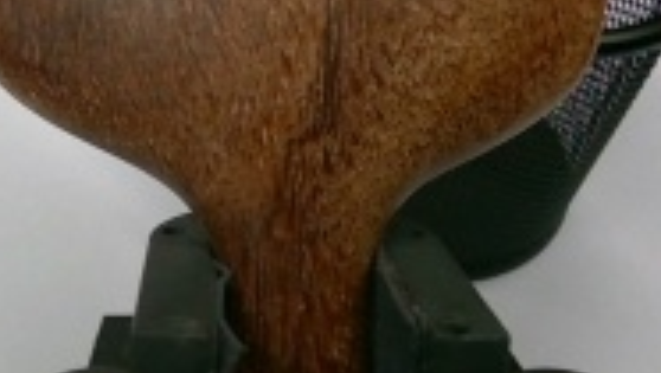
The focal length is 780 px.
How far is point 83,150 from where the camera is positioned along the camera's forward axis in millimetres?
251

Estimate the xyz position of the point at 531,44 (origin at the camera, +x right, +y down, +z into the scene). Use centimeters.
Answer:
(2.0, -1.4, 8.2)

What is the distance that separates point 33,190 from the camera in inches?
9.43

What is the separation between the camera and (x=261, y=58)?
75 mm

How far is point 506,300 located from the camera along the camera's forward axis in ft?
0.765

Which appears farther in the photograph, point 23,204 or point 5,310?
point 23,204

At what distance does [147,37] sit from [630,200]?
215 millimetres

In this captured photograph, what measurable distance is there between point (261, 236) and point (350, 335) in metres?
0.014

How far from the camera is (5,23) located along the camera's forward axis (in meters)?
0.075

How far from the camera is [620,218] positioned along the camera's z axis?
0.255 m

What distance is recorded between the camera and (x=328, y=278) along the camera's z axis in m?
0.078

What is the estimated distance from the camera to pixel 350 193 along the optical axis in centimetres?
7.8

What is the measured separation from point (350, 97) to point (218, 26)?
0.048 ft

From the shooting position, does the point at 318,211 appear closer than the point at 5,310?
Yes

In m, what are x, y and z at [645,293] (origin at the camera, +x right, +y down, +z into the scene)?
(0.091, 0.032, 0.240)

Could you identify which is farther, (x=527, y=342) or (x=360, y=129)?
(x=527, y=342)
